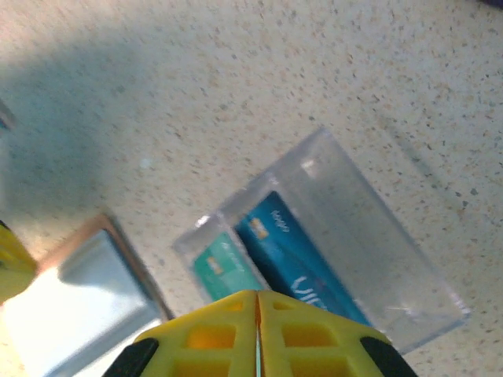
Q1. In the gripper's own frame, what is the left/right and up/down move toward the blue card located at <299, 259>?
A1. right by 0.8 inches, then down by 1.0 inches

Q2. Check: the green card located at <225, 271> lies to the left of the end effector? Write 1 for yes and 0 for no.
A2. 1

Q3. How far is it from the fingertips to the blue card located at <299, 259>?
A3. 2.5 inches

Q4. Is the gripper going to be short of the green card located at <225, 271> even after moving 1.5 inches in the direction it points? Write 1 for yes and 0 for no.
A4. 1

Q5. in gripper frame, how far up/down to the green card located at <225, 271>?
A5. down by 1.8 inches

